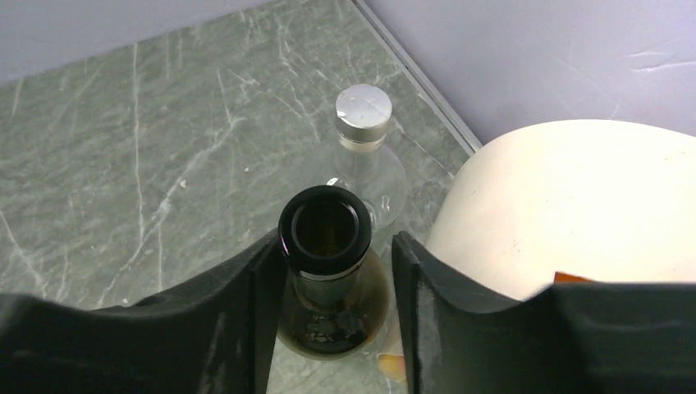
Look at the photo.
In camera coordinates, the bottle at <322, 330> has a depth of 18.1 centimeters.
From the image, the width of the silver cap is estimated at 3.1 centimeters.
